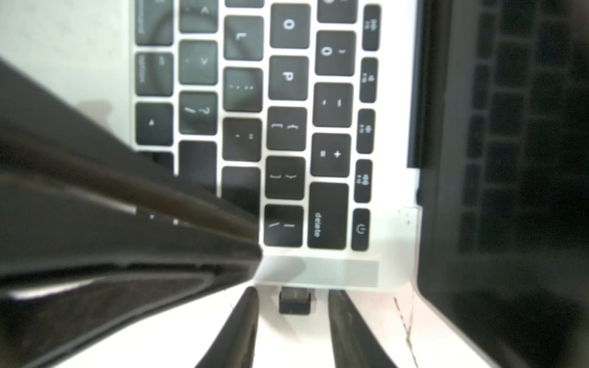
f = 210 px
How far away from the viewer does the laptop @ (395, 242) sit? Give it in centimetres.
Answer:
About 8.8 cm.
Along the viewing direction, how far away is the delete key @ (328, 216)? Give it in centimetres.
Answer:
The delete key @ (328, 216) sits about 8.8 cm away.
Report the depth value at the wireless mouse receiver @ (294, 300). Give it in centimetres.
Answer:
It's roughly 9.3 cm from the lens.
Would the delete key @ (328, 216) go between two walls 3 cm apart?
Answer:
yes
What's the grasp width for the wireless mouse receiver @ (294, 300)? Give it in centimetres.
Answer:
The wireless mouse receiver @ (294, 300): about 1.4 cm.
